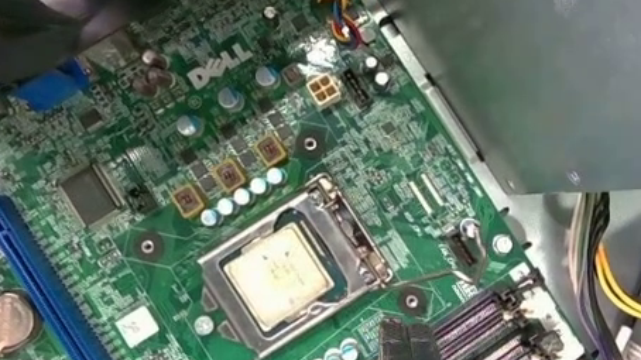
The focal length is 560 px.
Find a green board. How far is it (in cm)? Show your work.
Location: (404, 178)
Edges: (75, 299), (422, 95)
Size in the image = √((422 − 75)² + (299 − 95)²) = 403 px
Physical size ≈ 15.9 cm
Distance from the camera = focal length × physical size ÷ size in the image = 560 × 15.9 ÷ 403 = 22.1 cm
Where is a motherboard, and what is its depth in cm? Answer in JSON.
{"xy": [168, 243], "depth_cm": 22.0}
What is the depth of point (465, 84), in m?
0.208
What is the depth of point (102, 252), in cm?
21.8
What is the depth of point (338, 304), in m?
0.217
